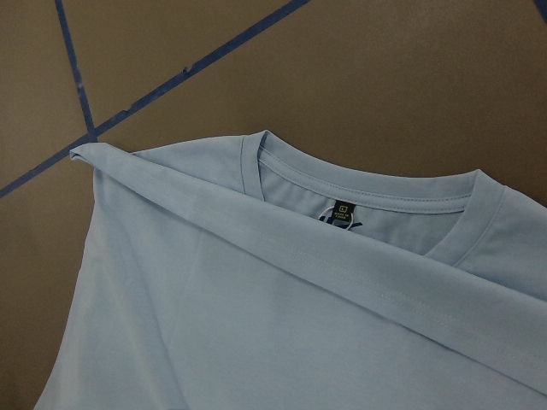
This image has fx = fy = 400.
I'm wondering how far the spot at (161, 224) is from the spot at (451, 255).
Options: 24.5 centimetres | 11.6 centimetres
24.5 centimetres
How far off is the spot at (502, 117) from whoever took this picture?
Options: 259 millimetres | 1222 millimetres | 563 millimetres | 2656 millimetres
259 millimetres
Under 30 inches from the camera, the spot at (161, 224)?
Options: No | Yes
Yes
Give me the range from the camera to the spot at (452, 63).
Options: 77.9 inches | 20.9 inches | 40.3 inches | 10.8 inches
10.8 inches
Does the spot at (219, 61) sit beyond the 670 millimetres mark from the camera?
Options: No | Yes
No
